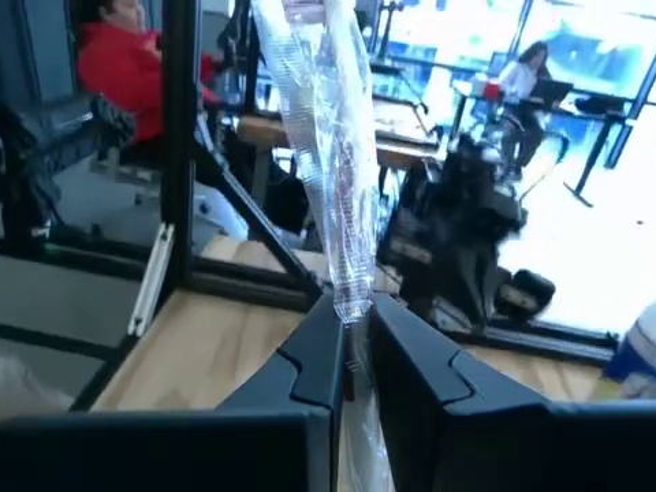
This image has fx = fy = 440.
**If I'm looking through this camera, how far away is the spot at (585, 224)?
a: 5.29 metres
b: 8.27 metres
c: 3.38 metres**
c

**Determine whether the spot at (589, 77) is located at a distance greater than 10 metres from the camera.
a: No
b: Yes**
a

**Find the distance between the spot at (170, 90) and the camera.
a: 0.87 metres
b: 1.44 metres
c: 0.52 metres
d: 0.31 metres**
c

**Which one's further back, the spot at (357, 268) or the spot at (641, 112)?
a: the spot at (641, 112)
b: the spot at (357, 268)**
a

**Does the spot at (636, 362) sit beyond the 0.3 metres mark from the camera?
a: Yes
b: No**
a

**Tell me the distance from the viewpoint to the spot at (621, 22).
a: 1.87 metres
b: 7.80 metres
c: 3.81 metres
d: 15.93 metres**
c

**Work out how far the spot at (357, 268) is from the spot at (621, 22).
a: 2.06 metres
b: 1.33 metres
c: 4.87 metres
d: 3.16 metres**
c

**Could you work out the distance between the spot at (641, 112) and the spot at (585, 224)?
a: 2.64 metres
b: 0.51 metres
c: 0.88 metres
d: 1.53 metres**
d

